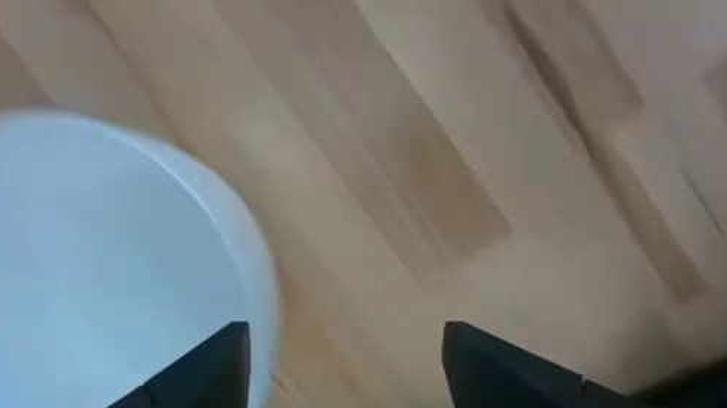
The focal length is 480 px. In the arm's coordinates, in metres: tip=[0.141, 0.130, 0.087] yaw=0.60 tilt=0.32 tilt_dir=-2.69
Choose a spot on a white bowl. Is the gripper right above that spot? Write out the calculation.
White bowl: pixel (18, 230)
Where the gripper would land: (414, 237)
Offset right in the picture ≈ -0.154 m
Offset up in the picture ≈ 0.003 m
Picture right, in the arm's axes = (cos(yaw), sin(yaw)) = (cos(0.60), sin(0.60)) = (0.825, 0.565)
Picture up, in the arm's axes = (-sin(yaw), cos(yaw)) = (-0.565, 0.825)
Move = offset right × picture right + offset up × picture up = -0.154 × (0.825, 0.565) + 0.003 × (-0.565, 0.825) = (-0.129, -0.085) m
Goal = tip + move = (0.141, 0.130) + (-0.129, -0.085) = (0.012, 0.045) m
Length of the move = √((-0.129)² + (-0.085)²) = 0.154 m
Lined up (within 0.02 m)? 0.154 ≥ 0.02, so no
